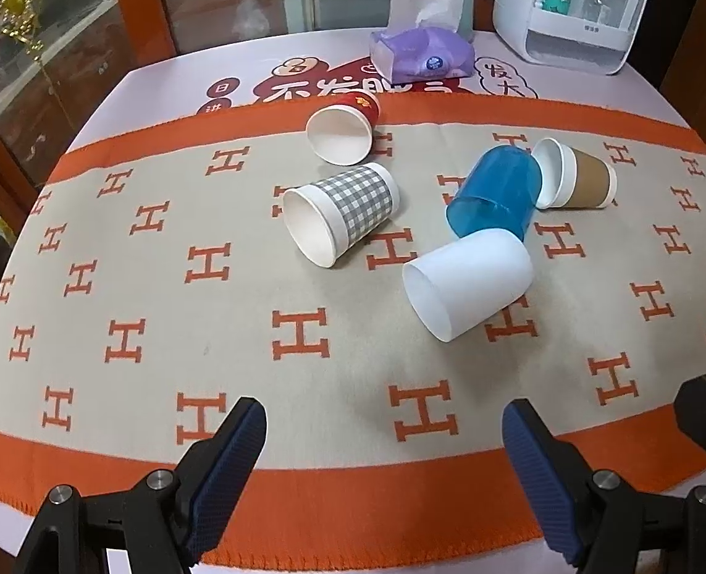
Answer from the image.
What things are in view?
There are five cups, a patterned cloth, a purple tissue pack, a white container, a table and black gripper jaws.
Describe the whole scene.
Five cups lie on their sides on a table covered with a beige cloth that has orange borders and orange H shapes. A purple tissue pack and a white container sit at the far edge of the table. Two dark gripper jaws reach in from the bottom of the view.
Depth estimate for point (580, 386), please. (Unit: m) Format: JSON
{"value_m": 0.272}
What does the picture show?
It shows several cups tipped over on a cloth-covered table in front of a pair of gripper jaws.
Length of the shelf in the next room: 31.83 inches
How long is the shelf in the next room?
31.83 inches
